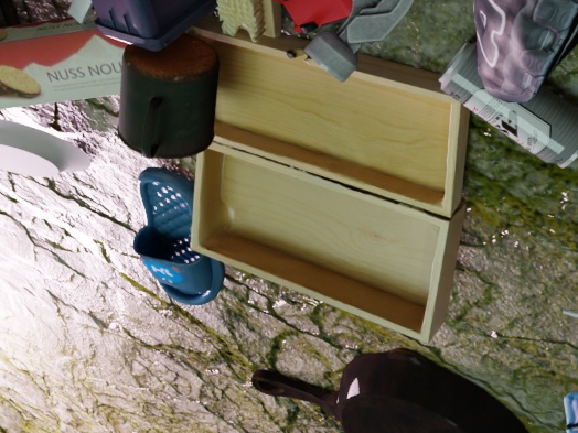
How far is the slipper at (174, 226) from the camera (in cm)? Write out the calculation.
Edges: (145, 168), (197, 304)
Physical span across the line of sight ≈ 16.2 cm
Span in pixels = √((197 - 145)² + (304 - 168)²) = 146 px
Focal length ≈ 1010 px
Depth = focal length × physical span / span in pixels = 1010 × 16.2 / 146 = 112.1 cm
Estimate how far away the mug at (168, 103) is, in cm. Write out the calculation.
Edges: (182, 34), (182, 157)
Physical span across the line of sight ≈ 10.3 cm
Span in pixels = 157 - 34 = 123 px
Depth = focal length × physical span / span in pixels = 1010 × 10.3 / 123 = 84.6 cm
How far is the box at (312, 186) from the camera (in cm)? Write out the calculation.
Edges: (197, 30), (426, 343)
Physical span across the line of sight ≈ 34.1 cm
Span in pixels = √((426 - 197)² + (343 - 30)²) = 388 px
Depth = focal length × physical span / span in pixels = 1010 × 34.1 / 388 = 88.8 cm
